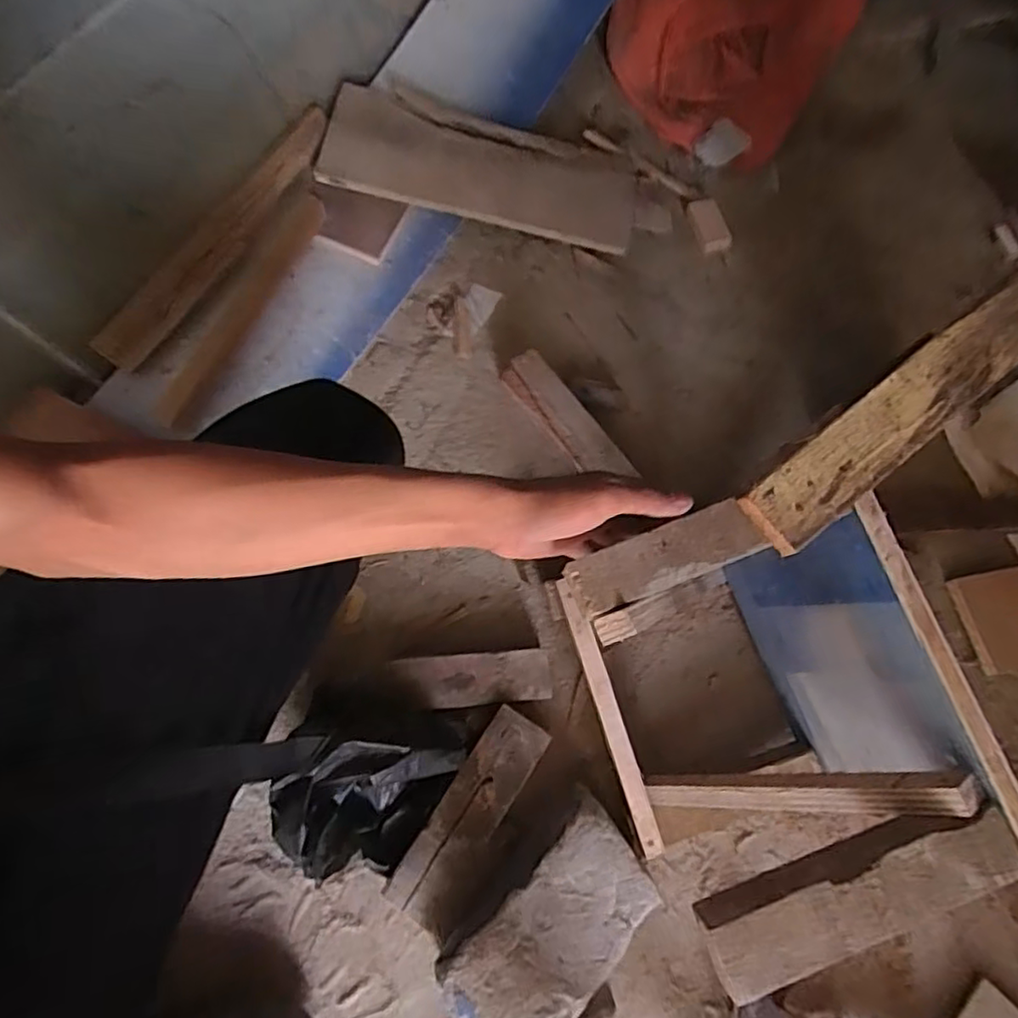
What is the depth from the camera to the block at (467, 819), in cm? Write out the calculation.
Edge pixels: (531, 721), (409, 915)
True span parallel to the image plane ~ 22.3 cm
Apparent span = sqrt((531 - 409)**2 + (915 - 721)**2) = 229 px
Focal length ~ 630 px
Distance = focal length * true span / apparent span = 630 * 22.3 / 229 = 61.3 cm
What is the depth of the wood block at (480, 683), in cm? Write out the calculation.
Edge pixels: (389, 674), (549, 661)
True span parallel to the image plane ~ 16.9 cm
Apparent span = sqrt((549 - 389)**2 + (674 - 661)**2) = 161 px
Distance = focal length * true span / apparent span = 630 * 16.9 / 161 = 66.1 cm
